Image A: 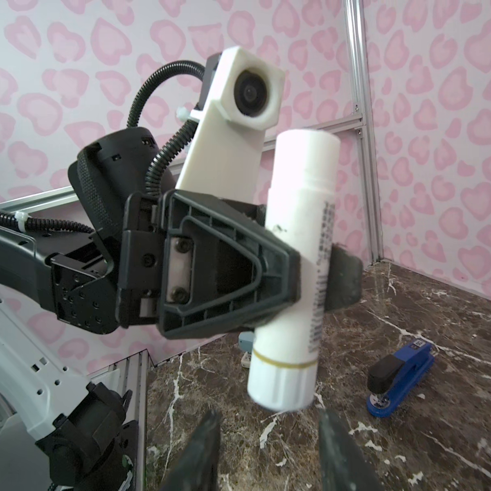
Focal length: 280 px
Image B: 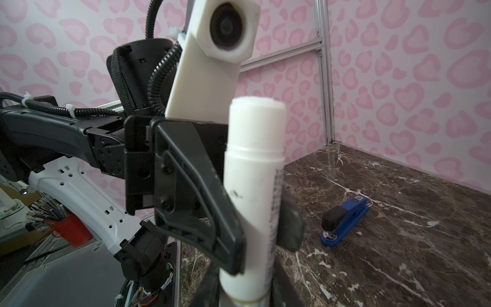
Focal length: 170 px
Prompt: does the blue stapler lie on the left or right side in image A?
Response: right

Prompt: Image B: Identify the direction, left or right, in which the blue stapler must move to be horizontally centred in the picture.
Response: left

